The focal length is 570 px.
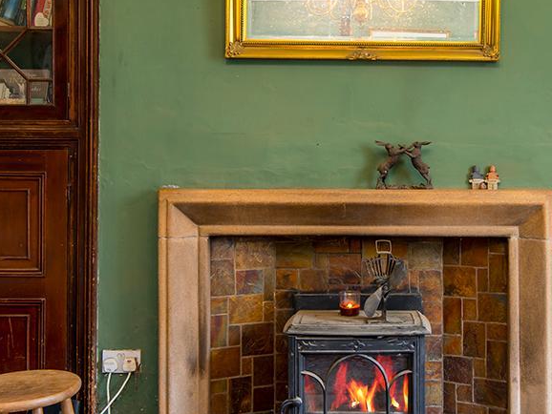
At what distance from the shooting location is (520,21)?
7.46 ft

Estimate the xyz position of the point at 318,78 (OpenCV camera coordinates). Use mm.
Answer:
(184, -544, 2412)

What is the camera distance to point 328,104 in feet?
7.90

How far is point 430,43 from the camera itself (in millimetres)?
2303

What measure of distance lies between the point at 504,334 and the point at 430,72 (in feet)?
3.80

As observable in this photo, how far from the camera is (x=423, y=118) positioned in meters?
2.34

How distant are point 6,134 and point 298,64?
1.27 metres

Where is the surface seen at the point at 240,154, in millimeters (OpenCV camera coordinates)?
(-144, -224, 2458)

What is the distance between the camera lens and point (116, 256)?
8.35ft

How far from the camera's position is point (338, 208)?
2321 mm

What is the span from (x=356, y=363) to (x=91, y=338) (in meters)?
1.14

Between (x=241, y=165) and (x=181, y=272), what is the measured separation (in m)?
0.51

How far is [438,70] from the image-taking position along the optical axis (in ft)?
7.64

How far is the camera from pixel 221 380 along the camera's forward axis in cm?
254

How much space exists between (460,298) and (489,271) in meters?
0.18

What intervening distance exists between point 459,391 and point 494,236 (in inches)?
28.4

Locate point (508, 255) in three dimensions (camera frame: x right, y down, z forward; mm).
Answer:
(969, 202, 2266)

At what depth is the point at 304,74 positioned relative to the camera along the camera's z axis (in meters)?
2.42
